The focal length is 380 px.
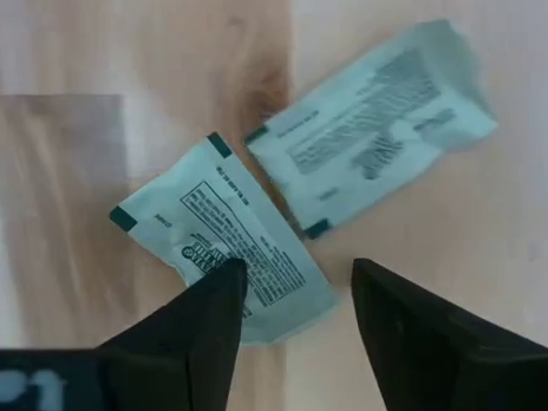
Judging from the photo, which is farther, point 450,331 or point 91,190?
point 91,190

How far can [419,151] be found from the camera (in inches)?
3.88

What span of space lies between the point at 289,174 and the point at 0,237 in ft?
0.254

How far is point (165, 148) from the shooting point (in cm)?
9.5

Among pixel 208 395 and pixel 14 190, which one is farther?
pixel 14 190

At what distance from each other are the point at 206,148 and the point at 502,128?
0.253 feet

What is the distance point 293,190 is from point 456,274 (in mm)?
53

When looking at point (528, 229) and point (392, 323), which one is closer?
point (392, 323)

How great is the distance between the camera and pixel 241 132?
9.7 cm

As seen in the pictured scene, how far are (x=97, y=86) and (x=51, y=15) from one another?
19 millimetres

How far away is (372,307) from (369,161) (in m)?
0.036

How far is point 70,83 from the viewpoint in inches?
3.57

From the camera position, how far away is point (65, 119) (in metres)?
0.092

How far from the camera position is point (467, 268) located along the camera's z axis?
0.356ft

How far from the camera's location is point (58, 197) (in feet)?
0.316

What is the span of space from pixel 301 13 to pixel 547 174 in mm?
78

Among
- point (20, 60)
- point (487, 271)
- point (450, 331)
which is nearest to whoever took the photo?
point (450, 331)

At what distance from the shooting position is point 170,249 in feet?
0.318

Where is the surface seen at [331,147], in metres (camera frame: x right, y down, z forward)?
(0.014, -0.015, 0.096)

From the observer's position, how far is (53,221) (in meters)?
0.098

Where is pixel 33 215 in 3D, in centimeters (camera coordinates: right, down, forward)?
(-6.2, 0.3, 9.7)

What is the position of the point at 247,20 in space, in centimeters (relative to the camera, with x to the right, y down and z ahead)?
(-0.6, -4.4, 9.2)

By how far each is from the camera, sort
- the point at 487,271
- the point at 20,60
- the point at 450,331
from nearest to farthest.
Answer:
the point at 450,331 → the point at 20,60 → the point at 487,271
